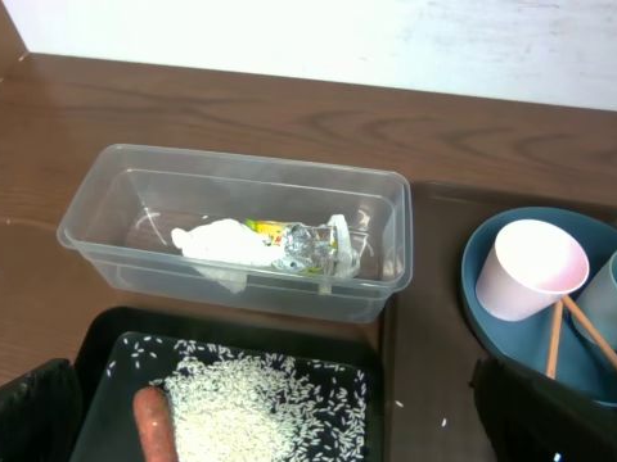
Q1. In an image editor, if I drag the gripper horizontally until it overlaps the pink cup, which direction, left or right, do I drag?
A1. right

Q2. Which side should I shove the pink cup from, left or right, so it slides out of the frame across the closer side edge?
A2. left

